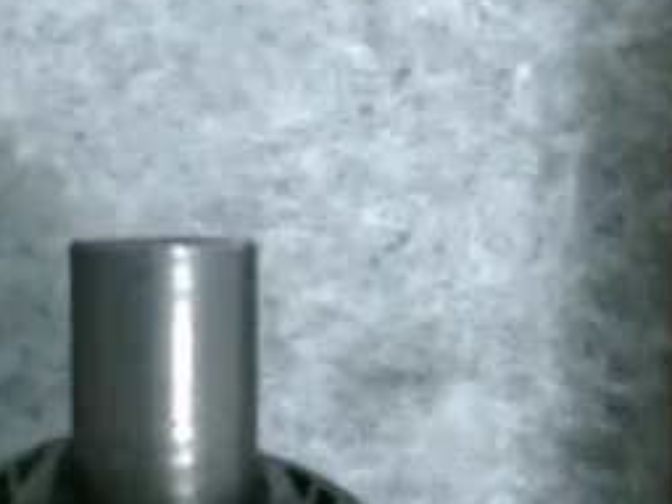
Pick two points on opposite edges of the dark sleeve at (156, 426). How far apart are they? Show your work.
Real size ≈ 1.8 cm
Endpoints: (71, 428), (256, 425)
Apparent size = √((256 − 71)² + (428 − 425)²) = 185 px
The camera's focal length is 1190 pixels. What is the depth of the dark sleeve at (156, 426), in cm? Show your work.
Depth = focal length × real size ÷ apparent size = 1190 × 1.8 ÷ 185 = 11.6 cm
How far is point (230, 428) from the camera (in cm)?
11.7
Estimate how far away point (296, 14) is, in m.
0.195
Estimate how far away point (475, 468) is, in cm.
16.8
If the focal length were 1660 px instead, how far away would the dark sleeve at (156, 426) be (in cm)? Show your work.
Depth = focal length × real size ÷ apparent size = 1660 × 1.8 ÷ 185 = 16.2 cm
